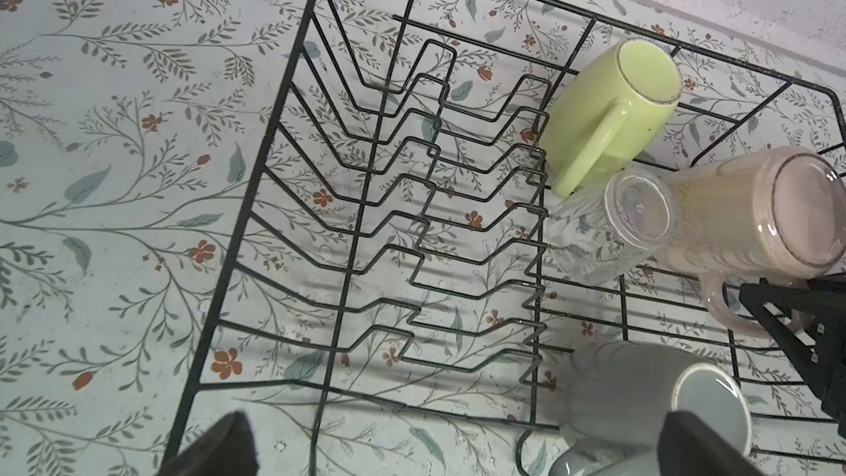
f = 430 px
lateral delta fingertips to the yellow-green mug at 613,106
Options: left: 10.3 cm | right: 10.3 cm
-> right: 10.3 cm
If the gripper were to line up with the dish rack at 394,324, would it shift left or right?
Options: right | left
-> left
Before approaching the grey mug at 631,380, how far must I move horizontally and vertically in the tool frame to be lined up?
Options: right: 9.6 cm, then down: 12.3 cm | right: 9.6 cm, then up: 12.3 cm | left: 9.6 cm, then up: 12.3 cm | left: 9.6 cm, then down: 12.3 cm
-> right: 9.6 cm, then down: 12.3 cm
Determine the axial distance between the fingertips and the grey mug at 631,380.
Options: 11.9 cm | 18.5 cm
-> 11.9 cm
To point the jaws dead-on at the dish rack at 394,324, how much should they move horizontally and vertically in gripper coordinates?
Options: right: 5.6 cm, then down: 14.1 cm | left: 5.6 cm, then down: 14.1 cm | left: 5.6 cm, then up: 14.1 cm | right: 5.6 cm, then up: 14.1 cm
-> left: 5.6 cm, then down: 14.1 cm
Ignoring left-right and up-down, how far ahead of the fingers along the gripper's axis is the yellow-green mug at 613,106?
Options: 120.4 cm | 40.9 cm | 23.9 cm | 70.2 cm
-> 23.9 cm
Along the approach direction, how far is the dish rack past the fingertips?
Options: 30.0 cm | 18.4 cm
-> 18.4 cm
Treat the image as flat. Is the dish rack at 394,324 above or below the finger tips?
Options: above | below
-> above
